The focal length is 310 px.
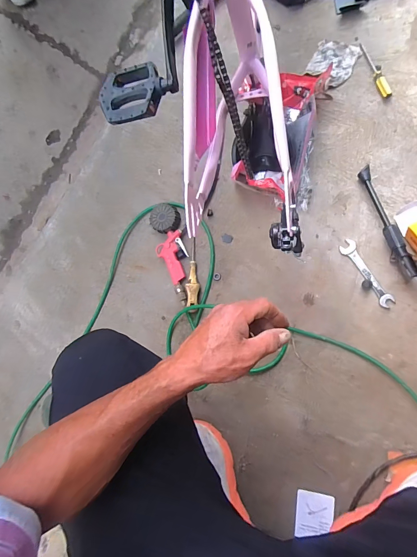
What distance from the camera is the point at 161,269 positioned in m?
0.77

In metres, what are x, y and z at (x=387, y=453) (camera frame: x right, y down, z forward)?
(0.344, 0.336, 0.624)

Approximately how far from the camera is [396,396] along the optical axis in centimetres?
62.4

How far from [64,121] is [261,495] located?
3.954 ft

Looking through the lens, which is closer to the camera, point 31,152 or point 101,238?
point 101,238

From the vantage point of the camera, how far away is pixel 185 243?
0.76m

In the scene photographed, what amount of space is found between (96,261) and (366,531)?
74.5cm

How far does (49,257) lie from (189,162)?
2.221 feet

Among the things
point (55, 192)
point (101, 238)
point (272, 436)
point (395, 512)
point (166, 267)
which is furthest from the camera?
point (55, 192)

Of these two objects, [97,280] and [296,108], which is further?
[97,280]

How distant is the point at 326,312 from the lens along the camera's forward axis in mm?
669

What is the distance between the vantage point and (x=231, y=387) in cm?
68.6

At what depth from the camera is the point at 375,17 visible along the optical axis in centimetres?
72.9

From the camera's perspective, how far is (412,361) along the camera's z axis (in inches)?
24.13

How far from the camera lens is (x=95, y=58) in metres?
1.04

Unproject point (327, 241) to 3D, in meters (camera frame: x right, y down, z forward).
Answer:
(0.255, -0.081, 0.679)

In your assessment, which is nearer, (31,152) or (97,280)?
(97,280)

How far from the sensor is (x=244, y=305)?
1.159 feet

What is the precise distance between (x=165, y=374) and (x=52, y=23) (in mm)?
1360

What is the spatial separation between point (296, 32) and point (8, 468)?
1.02m

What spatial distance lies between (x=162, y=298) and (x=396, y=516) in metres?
0.57

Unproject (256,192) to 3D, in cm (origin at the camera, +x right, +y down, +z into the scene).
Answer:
(10.8, -19.6, 71.3)

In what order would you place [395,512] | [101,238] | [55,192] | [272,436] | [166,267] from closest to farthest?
[395,512], [272,436], [166,267], [101,238], [55,192]
